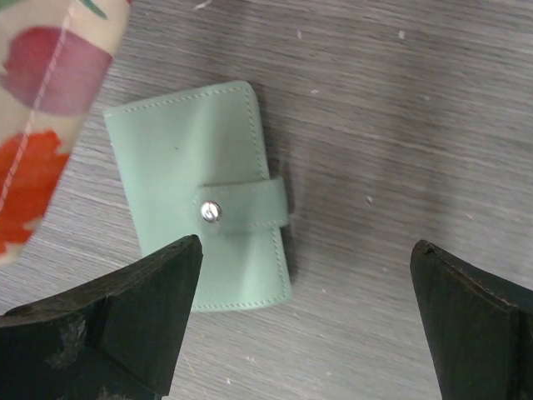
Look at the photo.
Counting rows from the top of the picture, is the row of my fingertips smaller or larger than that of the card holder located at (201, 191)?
larger

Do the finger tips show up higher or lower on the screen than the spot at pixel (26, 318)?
higher

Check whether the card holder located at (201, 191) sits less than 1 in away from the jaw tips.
no

